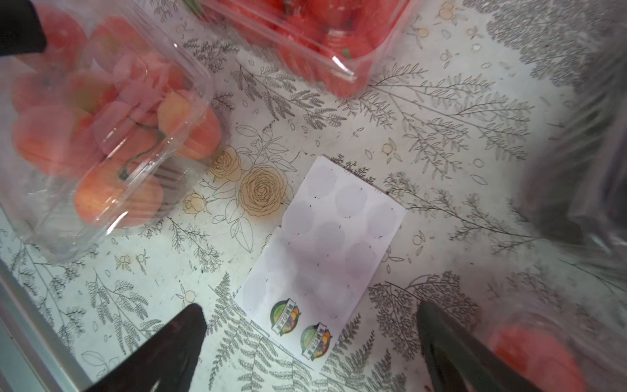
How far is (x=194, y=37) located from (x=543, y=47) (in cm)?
29.2

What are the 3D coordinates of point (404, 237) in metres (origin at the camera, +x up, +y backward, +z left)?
(-0.030, -0.153, -0.066)

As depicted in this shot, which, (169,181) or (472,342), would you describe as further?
(169,181)

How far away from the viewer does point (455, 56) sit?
6.77 inches

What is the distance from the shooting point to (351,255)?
15.4 cm

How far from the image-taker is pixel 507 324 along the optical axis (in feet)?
0.423

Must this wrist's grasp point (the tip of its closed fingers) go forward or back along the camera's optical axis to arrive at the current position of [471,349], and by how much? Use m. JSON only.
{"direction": "back", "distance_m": 0.027}

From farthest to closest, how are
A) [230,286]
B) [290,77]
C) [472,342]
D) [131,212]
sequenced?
[290,77], [230,286], [131,212], [472,342]

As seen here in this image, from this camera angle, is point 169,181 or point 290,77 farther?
point 290,77

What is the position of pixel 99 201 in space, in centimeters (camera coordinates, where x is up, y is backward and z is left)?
(-0.5, -13.3, 12.8)

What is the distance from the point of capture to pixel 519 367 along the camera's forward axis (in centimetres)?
10.5

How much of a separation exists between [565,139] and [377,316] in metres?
0.171

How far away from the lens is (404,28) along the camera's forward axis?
18.2 centimetres

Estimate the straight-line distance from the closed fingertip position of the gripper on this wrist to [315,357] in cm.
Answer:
7.3

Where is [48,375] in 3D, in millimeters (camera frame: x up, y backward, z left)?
(-131, -169, 200)

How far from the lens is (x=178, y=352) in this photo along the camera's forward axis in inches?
3.13

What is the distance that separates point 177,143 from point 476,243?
0.203m

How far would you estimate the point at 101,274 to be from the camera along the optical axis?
17.8 cm

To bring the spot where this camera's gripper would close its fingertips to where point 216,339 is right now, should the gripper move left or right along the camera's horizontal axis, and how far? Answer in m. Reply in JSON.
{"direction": "left", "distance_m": 0.068}

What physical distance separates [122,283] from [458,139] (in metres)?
0.278

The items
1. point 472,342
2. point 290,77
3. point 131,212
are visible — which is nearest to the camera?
point 472,342

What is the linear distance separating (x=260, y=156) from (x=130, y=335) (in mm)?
161

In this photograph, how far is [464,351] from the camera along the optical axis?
0.068 meters

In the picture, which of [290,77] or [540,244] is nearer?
[540,244]

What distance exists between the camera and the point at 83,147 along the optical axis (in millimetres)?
140

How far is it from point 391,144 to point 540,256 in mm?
116

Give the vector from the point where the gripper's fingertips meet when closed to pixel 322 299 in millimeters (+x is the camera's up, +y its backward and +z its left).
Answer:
(-19, -57, -9)
